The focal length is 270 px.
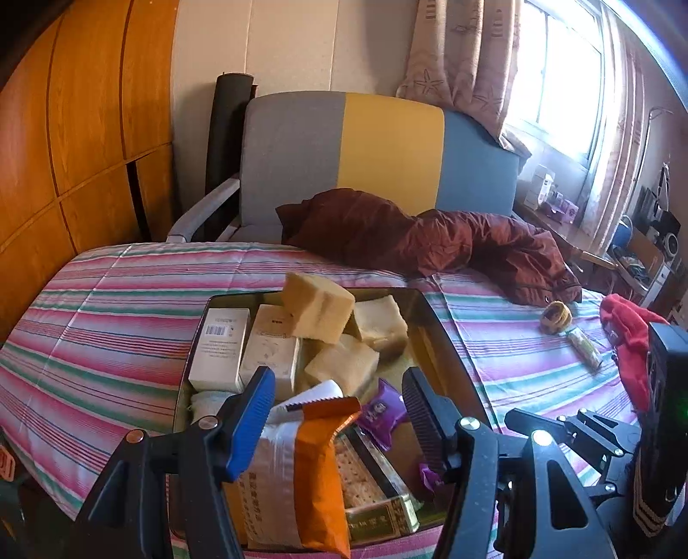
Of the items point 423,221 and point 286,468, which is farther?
point 423,221

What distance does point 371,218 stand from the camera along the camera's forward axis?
1.421 ft

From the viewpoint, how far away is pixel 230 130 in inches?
33.54

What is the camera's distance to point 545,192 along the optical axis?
96.6cm

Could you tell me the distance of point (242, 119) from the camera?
33.55 inches

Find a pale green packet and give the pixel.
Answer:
(584, 347)

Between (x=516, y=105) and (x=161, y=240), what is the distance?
6.368 ft

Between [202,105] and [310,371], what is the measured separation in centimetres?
135.2

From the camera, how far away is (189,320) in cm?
34.2

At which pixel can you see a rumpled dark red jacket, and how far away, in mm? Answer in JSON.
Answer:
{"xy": [439, 245], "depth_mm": 409}

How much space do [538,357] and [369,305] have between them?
0.998 ft

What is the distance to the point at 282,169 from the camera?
34.67 inches

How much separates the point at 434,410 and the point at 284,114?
103.9cm

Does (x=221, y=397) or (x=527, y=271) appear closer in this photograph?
(x=221, y=397)

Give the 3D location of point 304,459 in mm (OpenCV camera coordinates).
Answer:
(-18, 84, 122)

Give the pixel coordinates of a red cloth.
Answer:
(632, 340)

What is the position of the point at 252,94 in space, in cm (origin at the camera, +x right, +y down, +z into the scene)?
(-37.2, -89.1, 84.3)

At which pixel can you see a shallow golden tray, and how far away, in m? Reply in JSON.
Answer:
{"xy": [434, 327], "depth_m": 0.306}

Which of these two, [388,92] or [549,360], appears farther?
[388,92]

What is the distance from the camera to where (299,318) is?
0.251 m

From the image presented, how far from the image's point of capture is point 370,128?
31.68 inches
